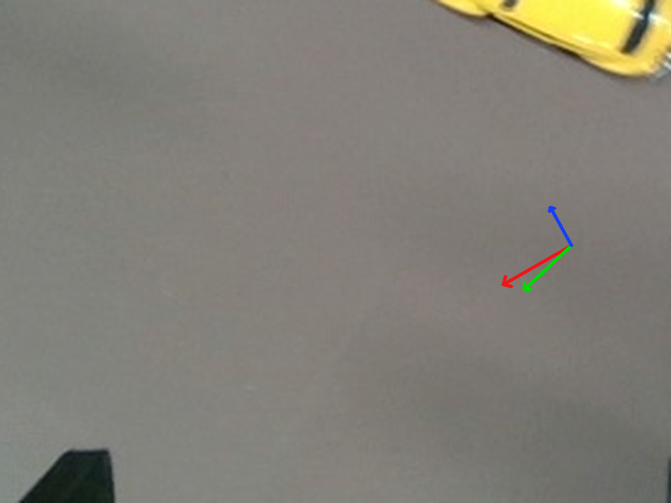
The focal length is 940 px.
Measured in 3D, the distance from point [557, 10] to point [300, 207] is 0.142 m.
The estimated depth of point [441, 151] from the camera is 0.394 m.
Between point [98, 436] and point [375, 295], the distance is 0.151 m.
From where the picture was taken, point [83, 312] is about 0.450 m away.
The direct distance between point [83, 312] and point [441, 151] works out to 0.180 m.
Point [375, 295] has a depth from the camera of 0.421 m.
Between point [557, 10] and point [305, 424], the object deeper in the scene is point [305, 424].
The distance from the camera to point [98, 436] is 0.471 m.
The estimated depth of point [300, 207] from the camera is 0.414 m.
